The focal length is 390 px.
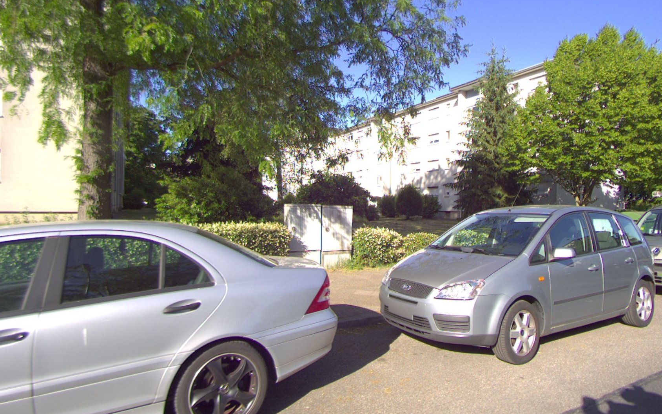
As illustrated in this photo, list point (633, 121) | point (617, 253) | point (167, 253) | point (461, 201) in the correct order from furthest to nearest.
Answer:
1. point (461, 201)
2. point (633, 121)
3. point (617, 253)
4. point (167, 253)

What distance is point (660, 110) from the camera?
16.2 m

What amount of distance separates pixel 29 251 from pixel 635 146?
21292 mm

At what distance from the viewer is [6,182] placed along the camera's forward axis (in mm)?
17610

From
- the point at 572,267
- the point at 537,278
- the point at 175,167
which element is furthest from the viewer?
the point at 175,167

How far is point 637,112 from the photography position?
16.8 m

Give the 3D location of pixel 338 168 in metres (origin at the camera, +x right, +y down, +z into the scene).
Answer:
(0.22, -1.04, 10.72)

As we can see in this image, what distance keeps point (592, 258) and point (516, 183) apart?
24.2 metres

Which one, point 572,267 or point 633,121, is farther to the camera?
point 633,121

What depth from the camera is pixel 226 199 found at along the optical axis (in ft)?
51.0

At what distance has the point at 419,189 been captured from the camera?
137ft

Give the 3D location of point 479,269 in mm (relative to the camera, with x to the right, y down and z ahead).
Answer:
(1539, 617, 3926)

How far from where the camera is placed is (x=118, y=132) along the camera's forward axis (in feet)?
46.9

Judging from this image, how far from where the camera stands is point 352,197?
28710mm

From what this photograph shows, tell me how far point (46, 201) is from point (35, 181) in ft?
3.03

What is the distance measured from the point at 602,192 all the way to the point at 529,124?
16.6 m

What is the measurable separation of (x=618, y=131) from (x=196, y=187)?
1929 centimetres

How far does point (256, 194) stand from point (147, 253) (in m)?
14.9

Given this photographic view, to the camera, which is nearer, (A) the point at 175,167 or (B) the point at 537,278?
(B) the point at 537,278

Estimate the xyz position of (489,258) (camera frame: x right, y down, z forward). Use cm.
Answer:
(172, 53, 409)

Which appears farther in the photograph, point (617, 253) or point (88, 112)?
point (88, 112)

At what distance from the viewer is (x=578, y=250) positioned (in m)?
4.64

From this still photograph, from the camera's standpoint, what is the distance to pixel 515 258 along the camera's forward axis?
4.05 m
